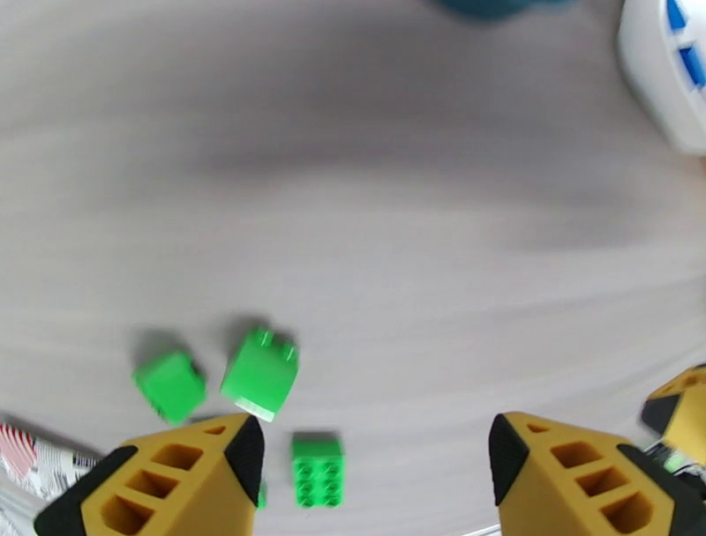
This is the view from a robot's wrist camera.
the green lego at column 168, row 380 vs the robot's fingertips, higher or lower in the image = higher
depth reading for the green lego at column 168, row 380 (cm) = 16.5
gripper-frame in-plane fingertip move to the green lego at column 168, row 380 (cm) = left by 10.4 and down by 4.6
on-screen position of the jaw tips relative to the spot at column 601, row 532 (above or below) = above
